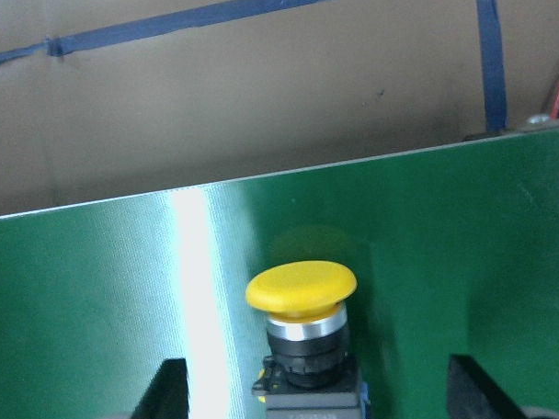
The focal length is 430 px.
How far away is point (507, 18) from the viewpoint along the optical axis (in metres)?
0.207

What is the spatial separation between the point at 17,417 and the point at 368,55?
25.0 cm

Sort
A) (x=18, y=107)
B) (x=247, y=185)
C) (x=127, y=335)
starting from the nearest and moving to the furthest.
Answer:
(x=247, y=185), (x=127, y=335), (x=18, y=107)

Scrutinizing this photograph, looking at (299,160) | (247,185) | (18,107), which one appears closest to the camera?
(247,185)

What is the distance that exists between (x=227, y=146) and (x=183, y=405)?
5.54 inches

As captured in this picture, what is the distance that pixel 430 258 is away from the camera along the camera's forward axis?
6.29 inches

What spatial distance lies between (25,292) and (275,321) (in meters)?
0.123

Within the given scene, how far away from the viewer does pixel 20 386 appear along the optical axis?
203 mm

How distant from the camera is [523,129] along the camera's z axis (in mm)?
211

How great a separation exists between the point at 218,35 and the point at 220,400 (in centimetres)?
18.4

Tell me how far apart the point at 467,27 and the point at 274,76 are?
0.099 metres

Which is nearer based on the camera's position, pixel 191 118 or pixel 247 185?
pixel 247 185

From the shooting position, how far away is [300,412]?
15.2cm

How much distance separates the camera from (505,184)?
0.151 m

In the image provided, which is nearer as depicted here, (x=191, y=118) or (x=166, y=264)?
(x=166, y=264)

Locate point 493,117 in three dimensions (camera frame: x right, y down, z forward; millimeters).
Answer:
(107, -46, 213)

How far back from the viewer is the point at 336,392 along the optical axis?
146mm

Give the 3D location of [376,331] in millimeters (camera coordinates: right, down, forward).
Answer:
(38, 48, 167)

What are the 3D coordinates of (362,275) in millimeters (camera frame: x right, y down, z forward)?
(32, 25, 165)

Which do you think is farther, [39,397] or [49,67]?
[49,67]

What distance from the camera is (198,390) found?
18.5 centimetres

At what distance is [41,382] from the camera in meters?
0.201

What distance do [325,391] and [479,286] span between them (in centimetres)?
6.9
